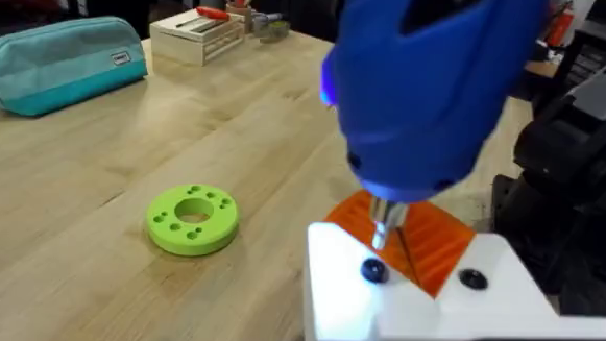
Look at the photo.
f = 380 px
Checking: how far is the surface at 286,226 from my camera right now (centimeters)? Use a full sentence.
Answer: The surface at 286,226 appears at a camera distance of 40.0 centimetres.
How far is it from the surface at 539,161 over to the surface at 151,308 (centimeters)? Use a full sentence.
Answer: distance from the surface at 539,161 to the surface at 151,308 is roughly 37.1 centimetres
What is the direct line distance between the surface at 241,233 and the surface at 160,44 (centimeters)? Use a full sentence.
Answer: A string stretched from the surface at 241,233 to the surface at 160,44 would measure 47.5 centimetres.
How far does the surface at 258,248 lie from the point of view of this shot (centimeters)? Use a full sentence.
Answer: The surface at 258,248 appears at a camera distance of 36.8 centimetres.
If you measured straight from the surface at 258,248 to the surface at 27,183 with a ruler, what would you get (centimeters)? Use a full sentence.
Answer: The distance of the surface at 258,248 from the surface at 27,183 is about 25.1 centimetres.
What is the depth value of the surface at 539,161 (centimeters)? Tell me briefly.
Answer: The scene depth at the surface at 539,161 is 36.6 centimetres.
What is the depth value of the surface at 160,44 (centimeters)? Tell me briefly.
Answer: The surface at 160,44 is at a depth of 69.5 centimetres.
